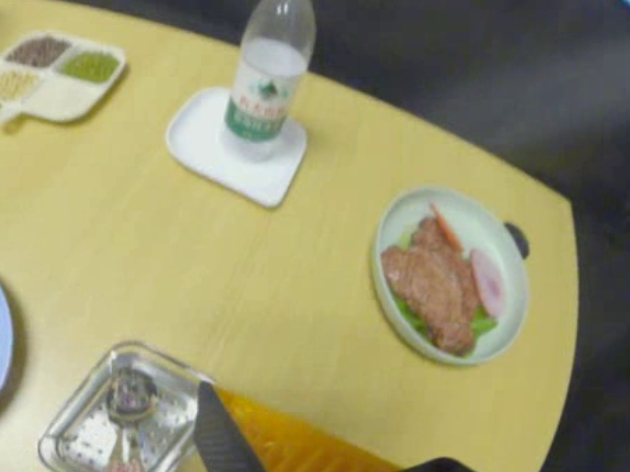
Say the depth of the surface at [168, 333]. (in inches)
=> 13.7in
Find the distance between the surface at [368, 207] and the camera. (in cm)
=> 49.1cm
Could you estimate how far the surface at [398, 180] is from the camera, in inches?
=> 20.8in
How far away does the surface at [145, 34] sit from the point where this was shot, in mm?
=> 554mm
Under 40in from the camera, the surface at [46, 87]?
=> Yes
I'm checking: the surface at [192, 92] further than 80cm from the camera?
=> No
